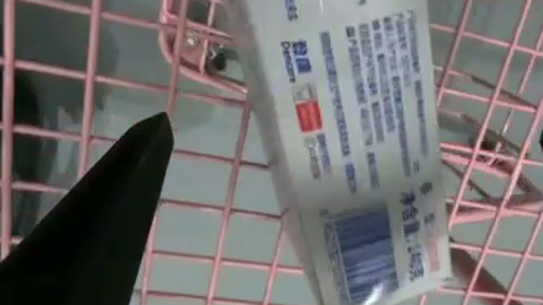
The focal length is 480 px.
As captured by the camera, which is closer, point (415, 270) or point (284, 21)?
point (284, 21)

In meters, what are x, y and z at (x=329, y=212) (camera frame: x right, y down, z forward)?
(0.015, 0.016, 0.128)

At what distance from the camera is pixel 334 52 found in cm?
11.3

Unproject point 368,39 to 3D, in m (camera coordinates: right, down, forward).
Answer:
(0.023, -0.027, 0.113)

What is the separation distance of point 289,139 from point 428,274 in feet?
0.209

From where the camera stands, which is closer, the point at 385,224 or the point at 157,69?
the point at 385,224

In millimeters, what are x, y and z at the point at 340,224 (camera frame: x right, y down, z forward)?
(18, 19, 129)

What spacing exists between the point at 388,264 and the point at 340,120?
47mm

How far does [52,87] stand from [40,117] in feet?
0.170

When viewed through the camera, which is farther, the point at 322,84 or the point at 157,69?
the point at 157,69

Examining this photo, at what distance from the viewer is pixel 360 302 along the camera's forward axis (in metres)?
0.141

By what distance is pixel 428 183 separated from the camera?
0.131m

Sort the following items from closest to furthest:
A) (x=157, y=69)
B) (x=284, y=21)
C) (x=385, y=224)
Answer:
(x=284, y=21)
(x=385, y=224)
(x=157, y=69)

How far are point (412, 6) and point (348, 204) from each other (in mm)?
52

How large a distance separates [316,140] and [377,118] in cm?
1.6

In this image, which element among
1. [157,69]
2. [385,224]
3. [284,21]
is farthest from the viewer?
[157,69]

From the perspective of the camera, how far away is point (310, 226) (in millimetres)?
128

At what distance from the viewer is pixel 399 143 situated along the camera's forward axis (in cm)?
12.4

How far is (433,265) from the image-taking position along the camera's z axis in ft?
0.469

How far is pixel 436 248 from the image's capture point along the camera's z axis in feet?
0.461

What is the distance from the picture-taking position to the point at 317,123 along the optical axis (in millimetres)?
118

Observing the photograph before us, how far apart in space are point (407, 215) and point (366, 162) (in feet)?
0.073

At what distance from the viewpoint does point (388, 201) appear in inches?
5.12
